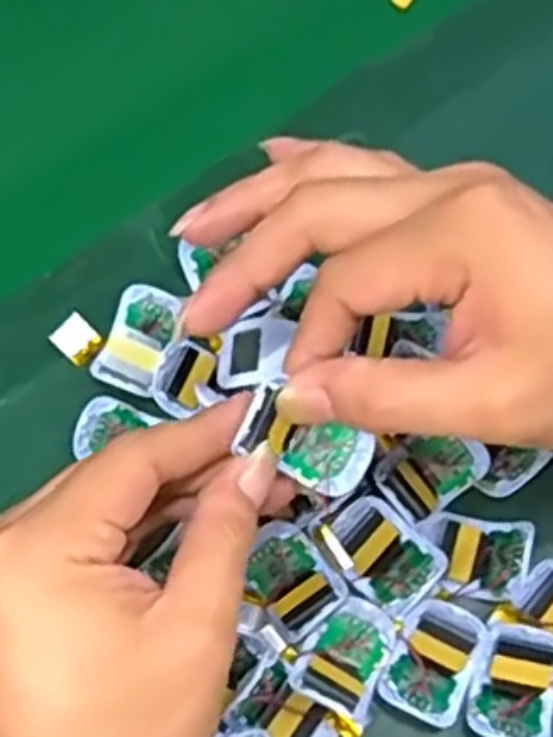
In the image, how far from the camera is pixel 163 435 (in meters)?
0.29

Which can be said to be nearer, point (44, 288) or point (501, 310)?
point (501, 310)

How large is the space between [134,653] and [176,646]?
0.01 meters

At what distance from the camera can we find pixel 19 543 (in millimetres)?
258

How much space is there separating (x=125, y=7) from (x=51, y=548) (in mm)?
774

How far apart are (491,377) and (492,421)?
0.043ft

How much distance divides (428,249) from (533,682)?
16.9cm

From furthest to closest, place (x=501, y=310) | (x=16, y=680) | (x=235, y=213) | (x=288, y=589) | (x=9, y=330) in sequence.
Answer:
(x=9, y=330) > (x=288, y=589) > (x=235, y=213) > (x=501, y=310) > (x=16, y=680)

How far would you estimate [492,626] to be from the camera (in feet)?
1.18

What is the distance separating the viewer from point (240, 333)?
0.40 metres

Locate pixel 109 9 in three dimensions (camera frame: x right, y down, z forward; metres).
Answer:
(-0.150, -0.320, 0.934)

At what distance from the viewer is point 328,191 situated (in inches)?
12.21

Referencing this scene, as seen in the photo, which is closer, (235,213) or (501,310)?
(501,310)

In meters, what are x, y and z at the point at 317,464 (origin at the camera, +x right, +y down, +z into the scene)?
(0.013, 0.031, 0.320)

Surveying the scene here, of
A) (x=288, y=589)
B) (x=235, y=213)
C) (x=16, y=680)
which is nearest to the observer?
(x=16, y=680)

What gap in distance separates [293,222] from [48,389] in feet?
0.47

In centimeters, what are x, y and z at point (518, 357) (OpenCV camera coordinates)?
(6.9, -0.3, 28.7)

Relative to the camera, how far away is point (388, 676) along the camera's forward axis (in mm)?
355

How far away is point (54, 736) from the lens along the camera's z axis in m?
0.25

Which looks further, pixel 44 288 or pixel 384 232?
pixel 44 288

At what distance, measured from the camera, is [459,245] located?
0.28m

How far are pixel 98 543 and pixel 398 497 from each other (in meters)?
0.14

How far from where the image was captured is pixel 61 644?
256 mm
